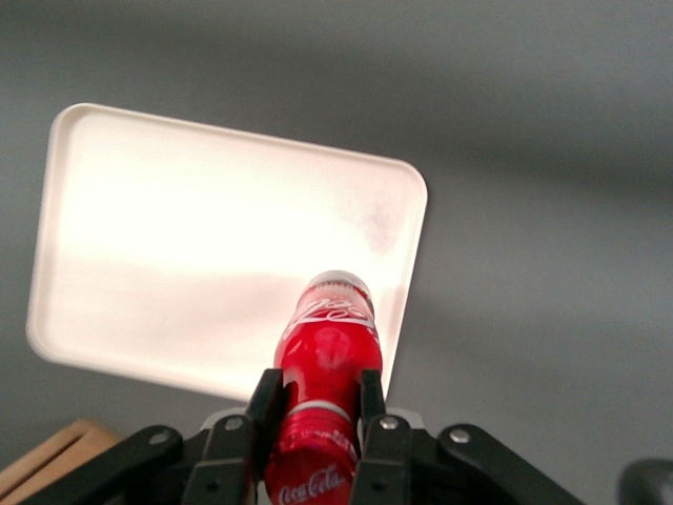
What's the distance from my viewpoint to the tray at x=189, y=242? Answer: 0.411 m
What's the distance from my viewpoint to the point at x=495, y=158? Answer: 0.403 m
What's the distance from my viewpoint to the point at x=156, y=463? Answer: 0.097 m
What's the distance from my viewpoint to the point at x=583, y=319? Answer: 0.418 m
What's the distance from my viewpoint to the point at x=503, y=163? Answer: 0.403 m
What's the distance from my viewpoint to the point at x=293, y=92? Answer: 0.397 m
